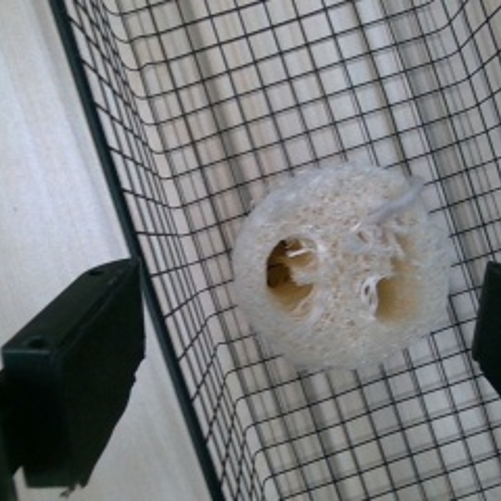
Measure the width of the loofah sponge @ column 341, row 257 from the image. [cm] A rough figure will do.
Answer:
6cm.
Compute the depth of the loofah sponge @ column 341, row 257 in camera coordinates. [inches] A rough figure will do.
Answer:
5in.
